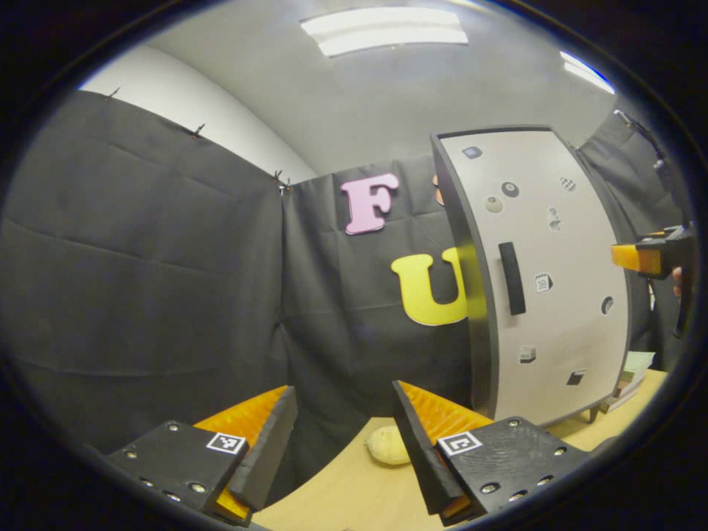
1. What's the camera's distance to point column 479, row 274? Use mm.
456 mm
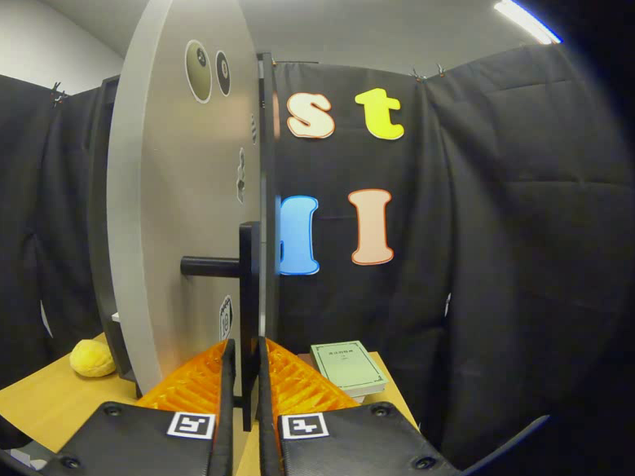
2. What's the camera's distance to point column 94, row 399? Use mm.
338 mm
